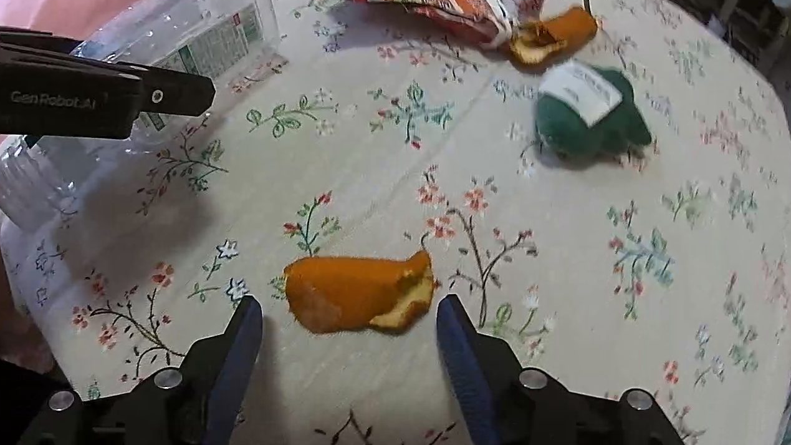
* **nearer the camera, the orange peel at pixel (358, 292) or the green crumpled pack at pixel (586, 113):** orange peel
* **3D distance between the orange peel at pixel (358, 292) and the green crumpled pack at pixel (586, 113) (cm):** 12.3
